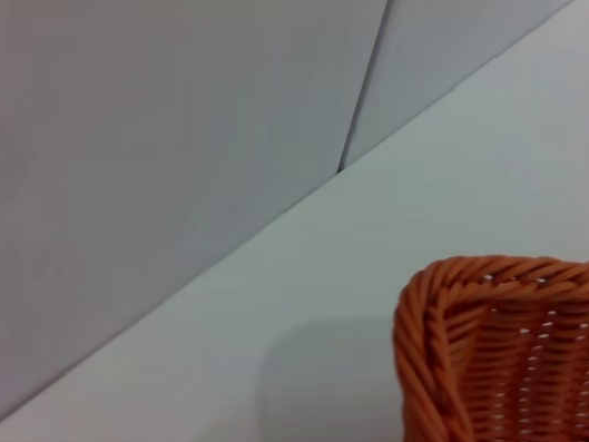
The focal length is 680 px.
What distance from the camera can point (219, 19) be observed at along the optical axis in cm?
21.1

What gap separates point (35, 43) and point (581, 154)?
332mm

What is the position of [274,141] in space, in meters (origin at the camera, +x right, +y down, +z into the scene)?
(-0.009, -0.034, 0.288)

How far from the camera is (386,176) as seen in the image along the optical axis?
0.370m

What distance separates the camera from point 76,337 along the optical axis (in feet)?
0.864

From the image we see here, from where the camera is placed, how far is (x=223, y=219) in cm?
29.6

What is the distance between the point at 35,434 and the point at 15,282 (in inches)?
2.91

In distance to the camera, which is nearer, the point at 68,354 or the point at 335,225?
the point at 68,354

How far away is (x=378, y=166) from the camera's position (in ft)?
1.226

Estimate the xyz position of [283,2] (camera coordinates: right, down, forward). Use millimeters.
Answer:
(-4, -74, 232)

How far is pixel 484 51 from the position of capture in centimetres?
42.5

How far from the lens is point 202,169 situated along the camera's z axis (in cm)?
25.7

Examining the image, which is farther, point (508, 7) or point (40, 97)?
point (508, 7)

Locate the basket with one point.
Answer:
[503,392]

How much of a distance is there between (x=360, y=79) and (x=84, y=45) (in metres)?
0.163

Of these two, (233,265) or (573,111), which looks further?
(573,111)

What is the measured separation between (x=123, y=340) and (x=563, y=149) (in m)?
0.274

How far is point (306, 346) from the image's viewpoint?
11.64 inches
